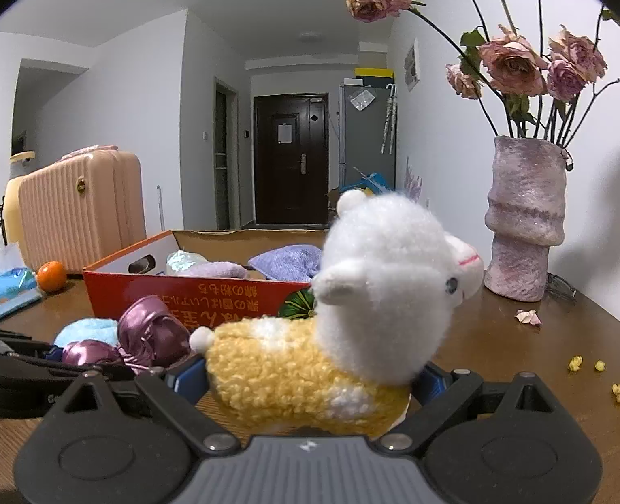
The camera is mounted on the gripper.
So how far away from us is the spot at pixel column 270, row 245 in this picture, in centimetres? Digits only. 48.7
Which is the far one, the spot at pixel column 458, row 254 or the spot at pixel column 372, row 61? spot at pixel column 372, row 61
How far is the spot at pixel column 279, row 398 from where the picture was taken, in centimetres? Digits only. 9.9
